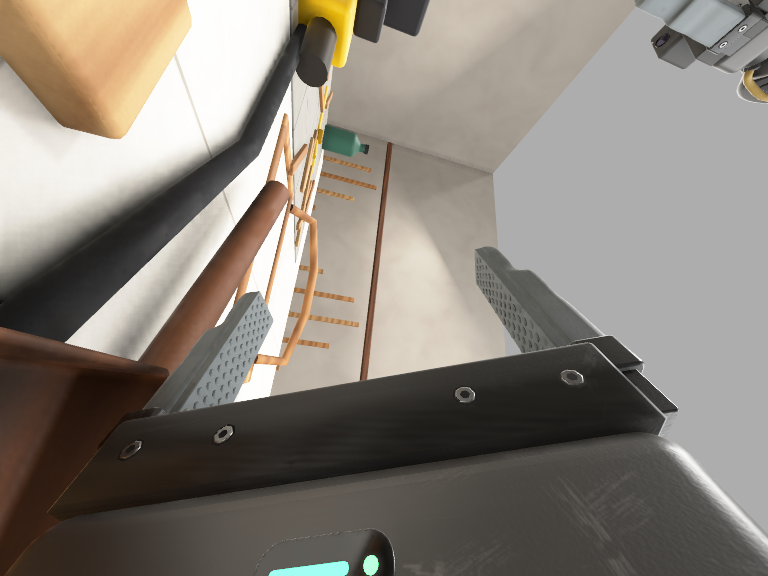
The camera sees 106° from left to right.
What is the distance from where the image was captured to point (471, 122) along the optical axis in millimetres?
3084

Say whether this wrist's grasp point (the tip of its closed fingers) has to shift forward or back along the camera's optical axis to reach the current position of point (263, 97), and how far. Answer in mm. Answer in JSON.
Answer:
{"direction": "forward", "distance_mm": 183}

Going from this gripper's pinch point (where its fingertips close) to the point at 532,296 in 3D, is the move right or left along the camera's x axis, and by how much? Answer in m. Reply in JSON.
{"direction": "right", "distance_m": 0.060}

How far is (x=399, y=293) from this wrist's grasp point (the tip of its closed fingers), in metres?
2.59

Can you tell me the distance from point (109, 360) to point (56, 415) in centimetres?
5.5

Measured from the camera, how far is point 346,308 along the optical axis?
8.363ft

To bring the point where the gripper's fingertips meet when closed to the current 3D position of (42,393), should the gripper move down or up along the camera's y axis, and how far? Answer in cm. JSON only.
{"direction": "down", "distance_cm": 3.7}

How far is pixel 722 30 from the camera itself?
21.9 centimetres

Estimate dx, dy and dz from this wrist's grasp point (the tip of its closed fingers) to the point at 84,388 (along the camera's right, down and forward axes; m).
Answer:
(-0.104, 0.039, -0.044)

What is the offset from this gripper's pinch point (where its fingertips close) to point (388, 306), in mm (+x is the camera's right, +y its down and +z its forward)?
(49, 170, 2511)

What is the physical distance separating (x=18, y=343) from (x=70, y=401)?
7.8cm

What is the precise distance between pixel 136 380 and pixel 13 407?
30mm

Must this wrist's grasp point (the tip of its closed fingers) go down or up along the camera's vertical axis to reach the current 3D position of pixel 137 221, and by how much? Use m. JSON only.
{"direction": "up", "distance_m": 0.034}

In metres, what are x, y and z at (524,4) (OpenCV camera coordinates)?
(1.054, -2.127, 2.178)

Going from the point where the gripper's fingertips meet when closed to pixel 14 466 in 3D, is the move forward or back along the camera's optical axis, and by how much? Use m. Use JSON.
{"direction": "back", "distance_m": 0.059}

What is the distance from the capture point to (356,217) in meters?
2.91

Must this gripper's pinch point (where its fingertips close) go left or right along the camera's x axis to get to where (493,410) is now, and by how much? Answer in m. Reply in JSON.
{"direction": "right", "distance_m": 0.028}

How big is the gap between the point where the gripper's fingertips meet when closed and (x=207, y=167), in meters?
0.17

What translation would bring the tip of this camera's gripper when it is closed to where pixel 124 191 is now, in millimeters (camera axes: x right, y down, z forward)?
(-132, -51, 4)

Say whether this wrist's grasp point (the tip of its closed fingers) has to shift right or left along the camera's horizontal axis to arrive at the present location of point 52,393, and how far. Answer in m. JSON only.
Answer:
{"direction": "left", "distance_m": 0.109}
